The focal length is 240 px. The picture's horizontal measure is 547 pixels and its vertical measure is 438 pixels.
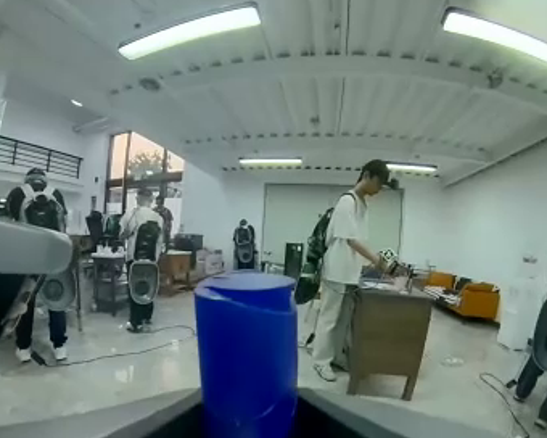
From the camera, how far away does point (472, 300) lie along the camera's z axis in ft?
10.40

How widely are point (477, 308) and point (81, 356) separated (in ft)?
17.09

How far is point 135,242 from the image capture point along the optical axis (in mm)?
2504

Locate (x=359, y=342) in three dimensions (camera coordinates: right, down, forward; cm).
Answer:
(58.3, 78.5, 142.4)

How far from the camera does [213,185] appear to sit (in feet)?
18.78

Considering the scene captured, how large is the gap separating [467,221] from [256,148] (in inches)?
173.47

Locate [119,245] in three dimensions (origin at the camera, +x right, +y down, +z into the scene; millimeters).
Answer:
(-2256, 322, 3168)

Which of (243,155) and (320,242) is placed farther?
(243,155)

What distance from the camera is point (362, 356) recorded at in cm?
140.4

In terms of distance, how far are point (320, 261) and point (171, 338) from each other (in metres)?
1.68

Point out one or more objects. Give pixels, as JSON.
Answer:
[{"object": "blue bottle", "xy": [245, 414]}]

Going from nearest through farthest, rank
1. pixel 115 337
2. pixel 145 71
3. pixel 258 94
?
pixel 115 337
pixel 145 71
pixel 258 94

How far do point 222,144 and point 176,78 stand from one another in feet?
6.65

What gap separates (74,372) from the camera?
1.23 metres

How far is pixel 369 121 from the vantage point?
141.85 inches

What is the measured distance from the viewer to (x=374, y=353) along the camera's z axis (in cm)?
139.1

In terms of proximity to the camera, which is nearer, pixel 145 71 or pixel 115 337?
pixel 115 337

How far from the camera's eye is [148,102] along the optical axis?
3.09m
